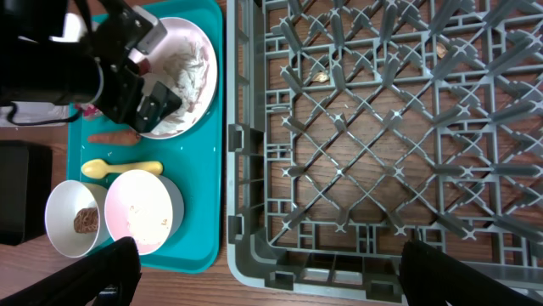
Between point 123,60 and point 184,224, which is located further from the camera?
point 184,224

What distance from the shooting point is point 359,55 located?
1.070 ft

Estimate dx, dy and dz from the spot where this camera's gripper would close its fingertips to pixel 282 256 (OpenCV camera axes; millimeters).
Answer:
(16, 92, 239)

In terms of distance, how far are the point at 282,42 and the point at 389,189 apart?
23.3 cm

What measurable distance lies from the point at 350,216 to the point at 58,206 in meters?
0.462

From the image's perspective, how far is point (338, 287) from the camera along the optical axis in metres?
0.251

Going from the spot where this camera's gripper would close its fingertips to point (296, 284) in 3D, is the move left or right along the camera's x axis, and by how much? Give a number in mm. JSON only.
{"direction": "right", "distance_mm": 27}

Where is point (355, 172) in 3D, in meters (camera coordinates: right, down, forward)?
(0.107, 0.025, 0.340)

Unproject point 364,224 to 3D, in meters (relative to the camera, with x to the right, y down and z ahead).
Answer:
(0.113, 0.086, 0.325)

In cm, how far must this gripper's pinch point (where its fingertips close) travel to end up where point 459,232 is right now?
23.7

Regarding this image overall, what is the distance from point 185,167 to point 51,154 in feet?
0.985

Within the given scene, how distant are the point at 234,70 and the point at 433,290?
0.869 ft

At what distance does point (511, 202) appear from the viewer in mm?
286

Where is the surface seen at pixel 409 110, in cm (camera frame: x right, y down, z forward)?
(16.6, -4.8, 32.4)

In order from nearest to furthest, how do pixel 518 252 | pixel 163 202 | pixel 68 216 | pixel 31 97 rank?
pixel 31 97 → pixel 518 252 → pixel 163 202 → pixel 68 216

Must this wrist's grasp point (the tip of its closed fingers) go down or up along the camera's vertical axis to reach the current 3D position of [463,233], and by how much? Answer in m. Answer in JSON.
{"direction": "down", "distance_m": 0.036}

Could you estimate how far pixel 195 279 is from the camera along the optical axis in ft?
1.342

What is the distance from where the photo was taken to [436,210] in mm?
306

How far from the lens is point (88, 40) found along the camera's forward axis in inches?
12.14

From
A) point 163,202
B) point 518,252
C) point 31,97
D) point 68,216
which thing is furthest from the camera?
point 68,216

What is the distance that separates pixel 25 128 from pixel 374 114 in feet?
2.116

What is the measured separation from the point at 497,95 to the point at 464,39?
72 mm

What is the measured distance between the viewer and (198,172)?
410mm

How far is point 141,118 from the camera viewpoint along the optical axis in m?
0.344

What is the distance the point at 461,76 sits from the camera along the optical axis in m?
0.303

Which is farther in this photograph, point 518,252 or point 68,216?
point 68,216

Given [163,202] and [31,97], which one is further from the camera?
[163,202]
